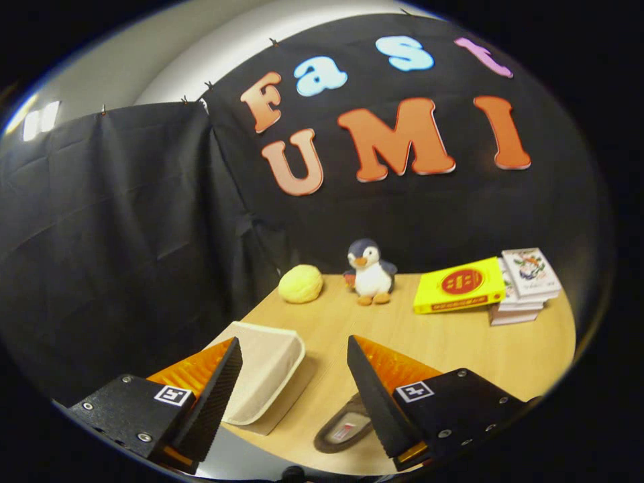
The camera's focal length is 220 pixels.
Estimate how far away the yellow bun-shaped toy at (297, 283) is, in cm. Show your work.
True size ≈ 15.9 cm
Endpoints: (279, 283), (323, 283)
Apparent size = 323 - 279 = 44 px
Depth = focal length · true size / apparent size = 220 · 15.9 / 44 = 79.5 cm
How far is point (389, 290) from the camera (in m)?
0.66
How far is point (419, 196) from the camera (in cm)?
66.6
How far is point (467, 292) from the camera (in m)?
0.43
